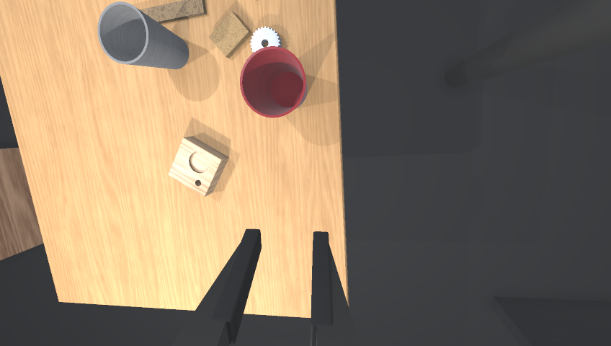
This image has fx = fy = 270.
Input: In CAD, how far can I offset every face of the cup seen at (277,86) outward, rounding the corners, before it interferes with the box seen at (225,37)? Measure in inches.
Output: 2.5 inches.
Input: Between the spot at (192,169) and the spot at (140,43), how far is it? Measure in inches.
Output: 7.6 inches.
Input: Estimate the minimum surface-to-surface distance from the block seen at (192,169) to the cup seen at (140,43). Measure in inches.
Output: 4.0 inches.
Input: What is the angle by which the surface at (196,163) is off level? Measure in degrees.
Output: 0 deg.
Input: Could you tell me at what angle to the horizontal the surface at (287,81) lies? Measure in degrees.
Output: 0 deg.
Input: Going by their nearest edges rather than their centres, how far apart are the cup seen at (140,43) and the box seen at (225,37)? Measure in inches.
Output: 1.6 inches.
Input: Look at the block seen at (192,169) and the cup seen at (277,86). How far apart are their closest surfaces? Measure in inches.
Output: 4.3 inches.
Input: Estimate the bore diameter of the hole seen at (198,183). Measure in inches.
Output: 0.4 inches.
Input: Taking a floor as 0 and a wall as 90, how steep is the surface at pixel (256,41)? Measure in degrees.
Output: 0 deg.
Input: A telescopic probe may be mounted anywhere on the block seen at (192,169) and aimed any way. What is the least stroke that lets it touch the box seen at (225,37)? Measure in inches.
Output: 5.4 inches.
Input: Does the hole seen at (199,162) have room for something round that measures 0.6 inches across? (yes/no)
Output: Yes.
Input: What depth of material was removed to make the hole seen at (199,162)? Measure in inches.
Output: 0.2 inches.
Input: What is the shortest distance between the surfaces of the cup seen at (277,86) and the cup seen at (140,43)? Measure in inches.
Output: 4.6 inches.
